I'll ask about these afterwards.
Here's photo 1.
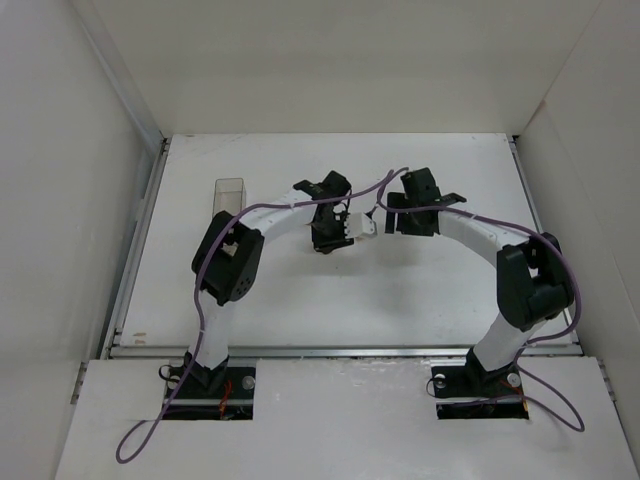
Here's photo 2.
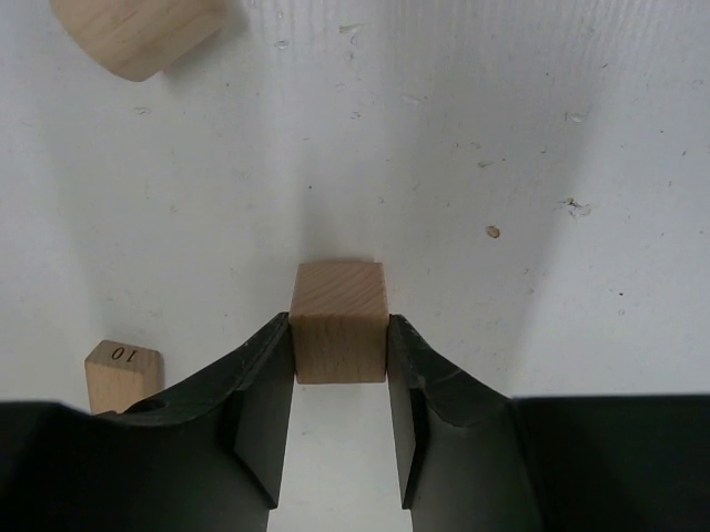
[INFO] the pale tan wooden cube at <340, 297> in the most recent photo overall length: 1.7 inches.
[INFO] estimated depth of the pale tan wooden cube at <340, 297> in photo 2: 5.4 inches.
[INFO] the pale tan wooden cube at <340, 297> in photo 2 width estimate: 1.2 inches.
